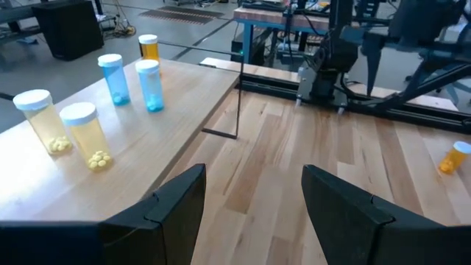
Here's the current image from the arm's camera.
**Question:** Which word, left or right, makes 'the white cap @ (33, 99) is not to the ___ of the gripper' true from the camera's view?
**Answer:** right

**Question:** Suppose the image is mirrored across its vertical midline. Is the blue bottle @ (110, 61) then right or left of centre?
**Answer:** right

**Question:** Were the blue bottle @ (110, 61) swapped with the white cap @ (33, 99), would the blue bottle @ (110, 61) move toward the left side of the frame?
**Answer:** yes

